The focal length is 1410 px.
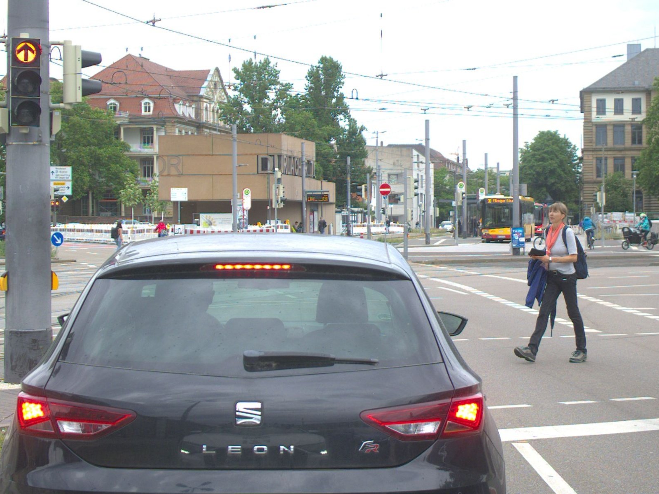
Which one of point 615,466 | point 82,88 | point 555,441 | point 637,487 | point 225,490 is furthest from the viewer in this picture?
point 82,88

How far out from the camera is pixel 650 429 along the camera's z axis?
35.0 ft

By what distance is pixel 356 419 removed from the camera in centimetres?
435

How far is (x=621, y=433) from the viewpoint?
34.1ft

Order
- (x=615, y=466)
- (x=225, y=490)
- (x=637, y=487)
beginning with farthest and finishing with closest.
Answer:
1. (x=615, y=466)
2. (x=637, y=487)
3. (x=225, y=490)

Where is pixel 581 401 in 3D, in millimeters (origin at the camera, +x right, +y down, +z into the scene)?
(2218, 1356, 12443)

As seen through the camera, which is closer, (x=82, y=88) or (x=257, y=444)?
(x=257, y=444)

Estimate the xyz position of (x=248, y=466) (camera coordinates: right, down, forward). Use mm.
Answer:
(-251, 672, 4356)

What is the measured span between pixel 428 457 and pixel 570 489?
12.7ft

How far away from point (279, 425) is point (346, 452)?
0.22m

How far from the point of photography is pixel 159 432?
433 centimetres

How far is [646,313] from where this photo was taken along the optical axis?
24751 millimetres

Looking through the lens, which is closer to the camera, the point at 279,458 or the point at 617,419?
the point at 279,458

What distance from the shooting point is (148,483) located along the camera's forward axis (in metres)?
4.34

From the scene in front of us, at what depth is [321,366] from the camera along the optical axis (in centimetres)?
444

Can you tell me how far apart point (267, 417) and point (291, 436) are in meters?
0.10

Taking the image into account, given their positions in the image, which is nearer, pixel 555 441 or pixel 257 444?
pixel 257 444

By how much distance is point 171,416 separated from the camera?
4.27 meters

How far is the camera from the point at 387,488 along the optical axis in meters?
4.33

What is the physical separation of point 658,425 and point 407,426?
675 cm

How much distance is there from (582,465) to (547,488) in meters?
0.87

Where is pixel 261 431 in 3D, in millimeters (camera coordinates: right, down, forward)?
(-193, 521, 4020)

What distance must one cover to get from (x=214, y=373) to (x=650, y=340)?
1592cm
